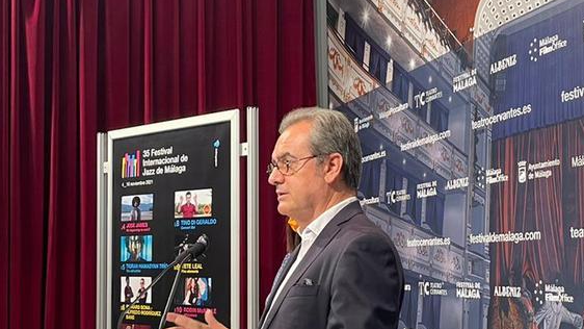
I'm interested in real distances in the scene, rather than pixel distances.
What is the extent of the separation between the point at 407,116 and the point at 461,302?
908 millimetres

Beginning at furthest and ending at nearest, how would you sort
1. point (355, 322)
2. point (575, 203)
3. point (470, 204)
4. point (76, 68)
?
point (76, 68) > point (470, 204) > point (575, 203) > point (355, 322)

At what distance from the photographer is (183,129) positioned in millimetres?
3182

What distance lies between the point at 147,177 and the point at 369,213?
117cm

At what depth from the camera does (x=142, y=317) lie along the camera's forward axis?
3220mm

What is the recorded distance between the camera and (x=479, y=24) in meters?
2.92

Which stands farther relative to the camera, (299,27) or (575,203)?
(299,27)

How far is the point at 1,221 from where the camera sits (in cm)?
378

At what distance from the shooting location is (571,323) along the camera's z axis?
234 centimetres

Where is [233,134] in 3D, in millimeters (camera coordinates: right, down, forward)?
(-230, -114, 3022)

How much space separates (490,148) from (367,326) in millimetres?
1446

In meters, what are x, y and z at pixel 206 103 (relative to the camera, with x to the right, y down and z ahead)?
(-0.46, -0.33, 4.18)

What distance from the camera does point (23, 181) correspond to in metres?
3.86

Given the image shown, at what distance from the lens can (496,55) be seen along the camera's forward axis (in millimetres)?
2799

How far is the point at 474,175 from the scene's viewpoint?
291 cm

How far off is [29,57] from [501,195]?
2.46 m

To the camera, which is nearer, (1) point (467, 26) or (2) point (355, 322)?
(2) point (355, 322)

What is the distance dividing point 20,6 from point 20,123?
59cm

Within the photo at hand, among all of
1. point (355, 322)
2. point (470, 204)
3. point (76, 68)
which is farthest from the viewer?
point (76, 68)

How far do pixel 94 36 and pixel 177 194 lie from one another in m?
1.28

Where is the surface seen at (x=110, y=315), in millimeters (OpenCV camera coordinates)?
(-803, 670, 3363)

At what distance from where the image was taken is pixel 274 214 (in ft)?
13.7

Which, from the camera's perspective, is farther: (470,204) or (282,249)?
(282,249)
